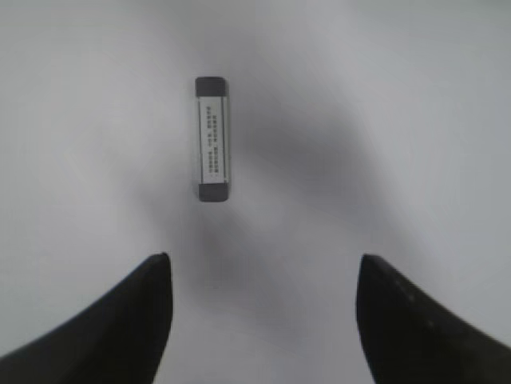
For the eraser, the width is 0.6 in.
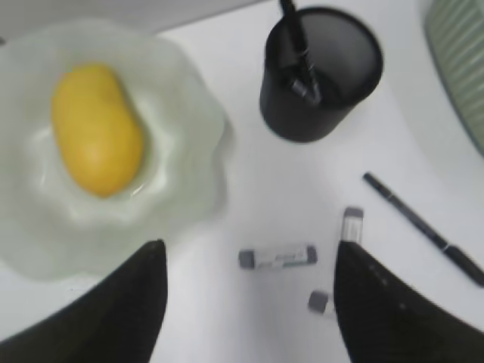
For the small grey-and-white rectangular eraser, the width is 0.7 in.
